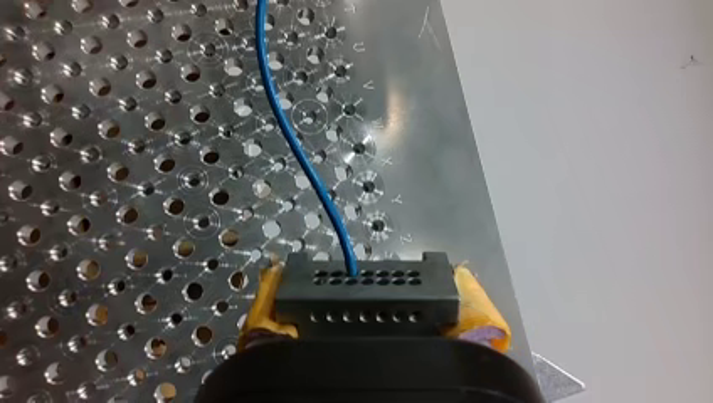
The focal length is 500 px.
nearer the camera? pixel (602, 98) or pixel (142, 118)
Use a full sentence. In this photo, of pixel (602, 98) and pixel (142, 118), the one closer to the camera is pixel (142, 118).
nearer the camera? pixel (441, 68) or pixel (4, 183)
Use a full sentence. In this photo, of pixel (441, 68) and pixel (4, 183), the one closer to the camera is pixel (4, 183).
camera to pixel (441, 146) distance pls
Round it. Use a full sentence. From the lens, pixel (441, 146) is about 26 centimeters away.
